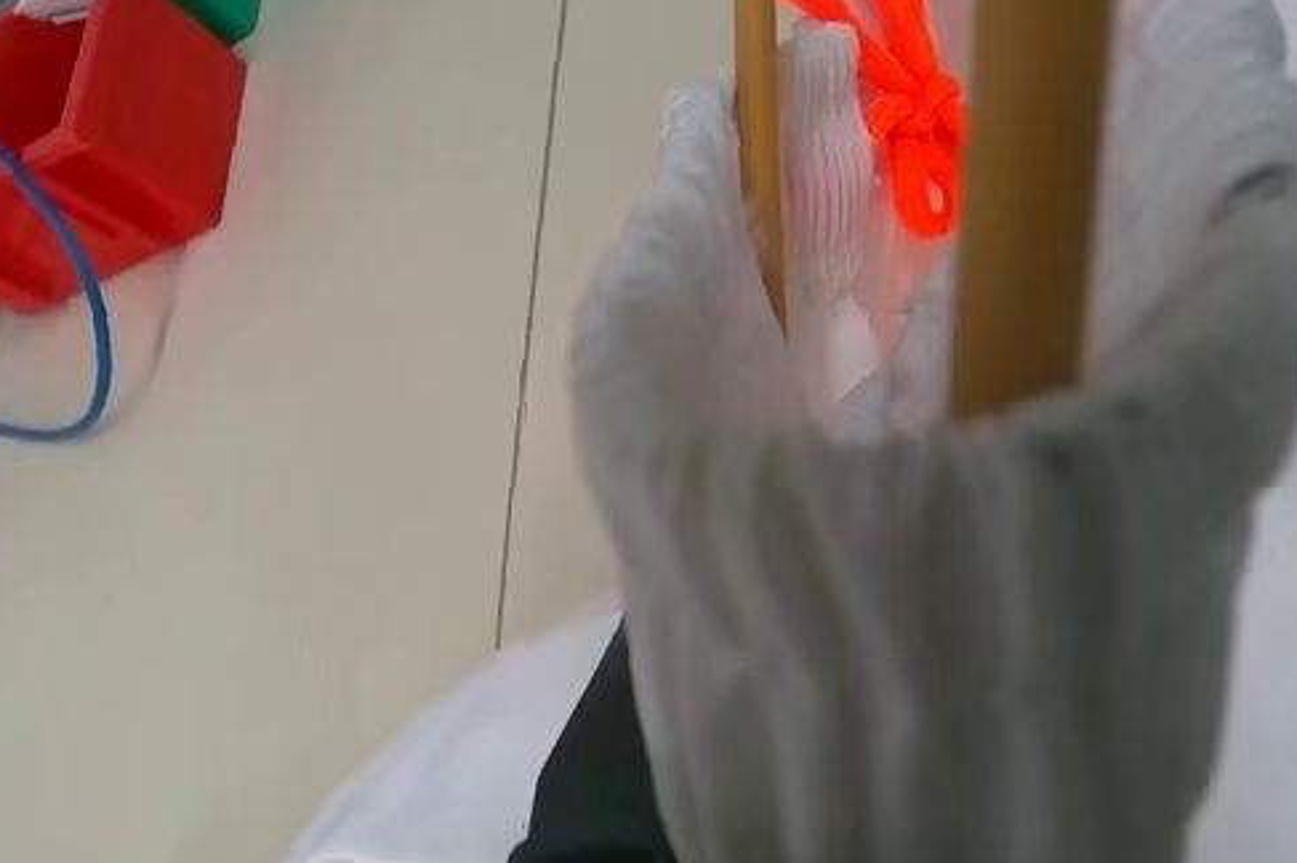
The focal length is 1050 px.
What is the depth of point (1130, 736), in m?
0.070
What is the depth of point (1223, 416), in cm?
7.6
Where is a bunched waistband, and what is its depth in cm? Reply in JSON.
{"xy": [962, 608], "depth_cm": 6.7}
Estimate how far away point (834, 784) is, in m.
0.067
